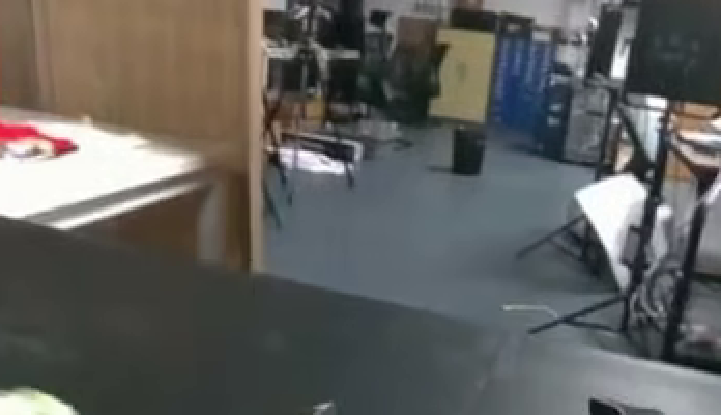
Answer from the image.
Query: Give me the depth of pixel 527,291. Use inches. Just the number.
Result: 115.9
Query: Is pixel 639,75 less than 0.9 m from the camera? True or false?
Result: False.
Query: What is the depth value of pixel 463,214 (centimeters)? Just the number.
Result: 412.3
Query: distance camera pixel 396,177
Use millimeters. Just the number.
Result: 4915
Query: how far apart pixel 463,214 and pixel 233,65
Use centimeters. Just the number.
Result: 273.2
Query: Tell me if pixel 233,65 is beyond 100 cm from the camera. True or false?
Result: True.
